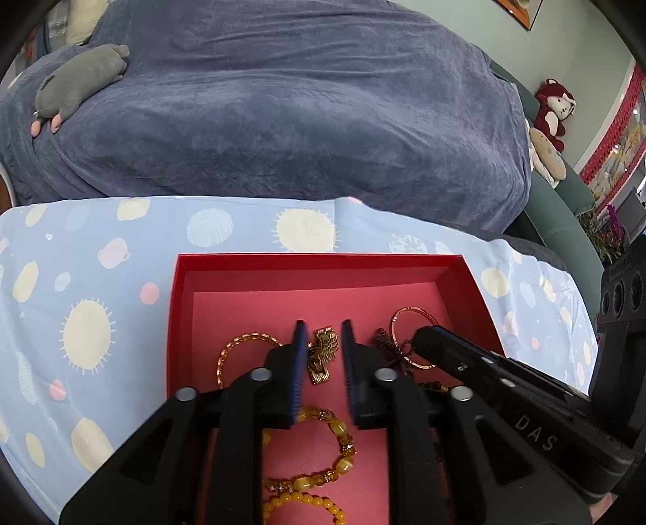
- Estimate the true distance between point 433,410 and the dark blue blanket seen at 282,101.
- 67.7 cm
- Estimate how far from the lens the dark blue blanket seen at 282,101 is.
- 53.8 cm
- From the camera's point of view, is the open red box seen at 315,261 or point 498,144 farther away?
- Point 498,144
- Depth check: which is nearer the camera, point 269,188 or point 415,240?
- Point 415,240
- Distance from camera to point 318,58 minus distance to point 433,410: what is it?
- 61.3 cm
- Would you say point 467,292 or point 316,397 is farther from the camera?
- Point 467,292
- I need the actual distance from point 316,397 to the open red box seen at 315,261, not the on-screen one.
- 9.7 cm
